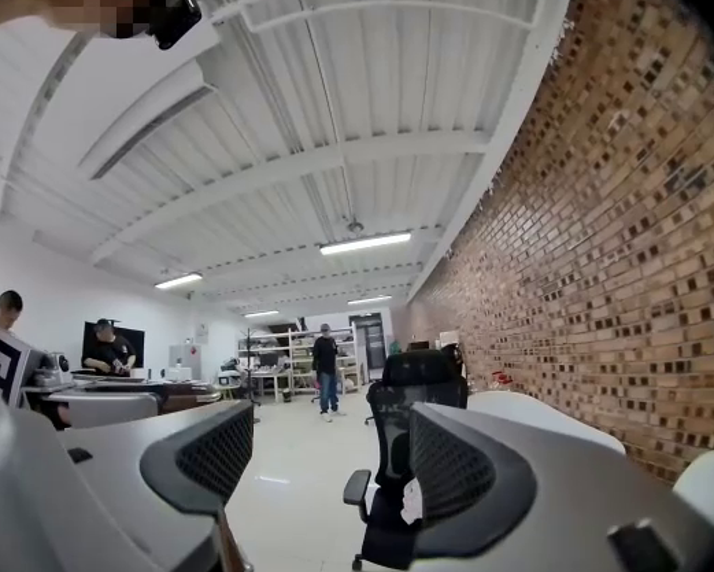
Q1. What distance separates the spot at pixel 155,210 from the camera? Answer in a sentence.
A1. The z-distance from the camera to the spot at pixel 155,210 is 177cm.

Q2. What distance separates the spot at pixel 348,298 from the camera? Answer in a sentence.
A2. The z-distance from the camera to the spot at pixel 348,298 is 541cm.

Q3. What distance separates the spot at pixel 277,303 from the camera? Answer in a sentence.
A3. The z-distance from the camera to the spot at pixel 277,303 is 549cm.

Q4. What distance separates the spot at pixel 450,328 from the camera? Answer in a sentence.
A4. The z-distance from the camera to the spot at pixel 450,328 is 325cm.

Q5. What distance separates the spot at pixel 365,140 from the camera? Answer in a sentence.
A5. The z-distance from the camera to the spot at pixel 365,140 is 166cm.

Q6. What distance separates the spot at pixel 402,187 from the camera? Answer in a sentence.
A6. The z-distance from the camera to the spot at pixel 402,187 is 234cm.

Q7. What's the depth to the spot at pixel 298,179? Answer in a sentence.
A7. The estimated depth of the spot at pixel 298,179 from the camera is 200cm.

